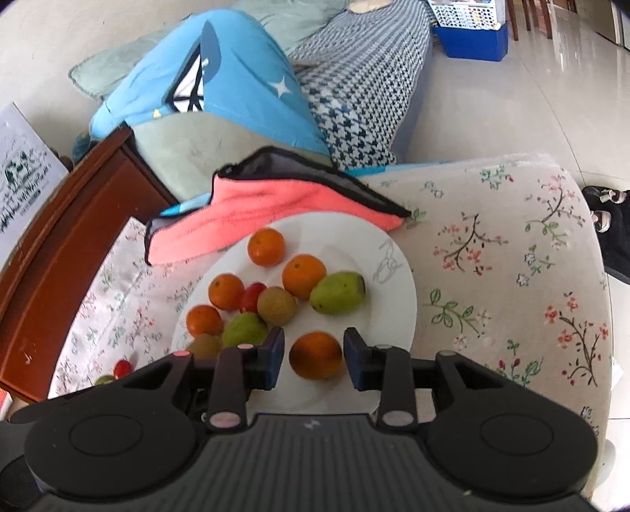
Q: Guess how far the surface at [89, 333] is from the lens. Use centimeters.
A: It's 34.0cm away.
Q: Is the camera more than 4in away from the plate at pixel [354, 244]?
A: yes
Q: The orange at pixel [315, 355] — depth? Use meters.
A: It's 0.162m away.
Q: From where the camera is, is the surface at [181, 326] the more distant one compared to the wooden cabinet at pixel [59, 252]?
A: no
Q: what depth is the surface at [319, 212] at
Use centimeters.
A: Maybe 25.9cm.
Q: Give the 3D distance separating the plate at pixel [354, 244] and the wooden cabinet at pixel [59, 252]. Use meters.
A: Looks like 0.427m.
